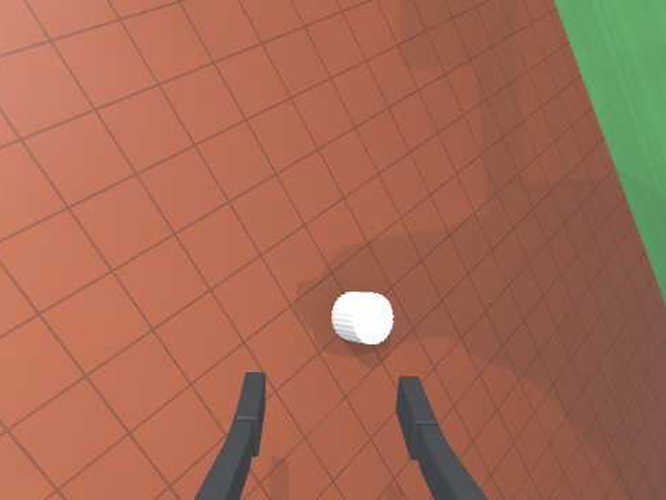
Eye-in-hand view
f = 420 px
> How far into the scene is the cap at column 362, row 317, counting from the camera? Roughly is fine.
21 cm
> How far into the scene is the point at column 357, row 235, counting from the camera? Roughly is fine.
24 cm
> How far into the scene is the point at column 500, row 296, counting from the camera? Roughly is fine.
30 cm
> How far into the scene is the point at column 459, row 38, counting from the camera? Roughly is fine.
30 cm
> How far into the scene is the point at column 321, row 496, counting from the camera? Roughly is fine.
22 cm
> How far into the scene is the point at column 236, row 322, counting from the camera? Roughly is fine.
20 cm
